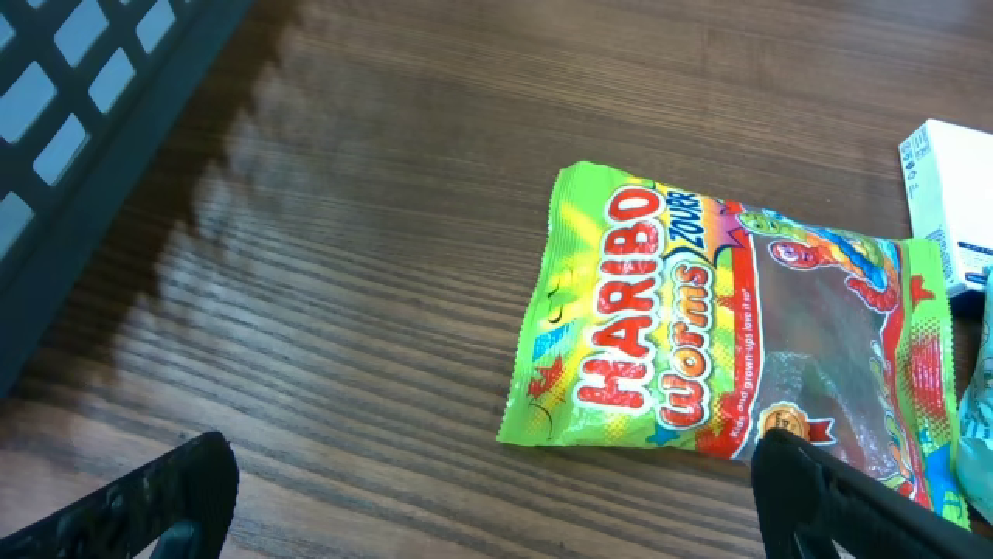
### My fingers need to get to the white box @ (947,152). Left or right, up or down, forward or back, by how much each? No need to be exact.
23 centimetres right, 2 centimetres up and 19 centimetres forward.

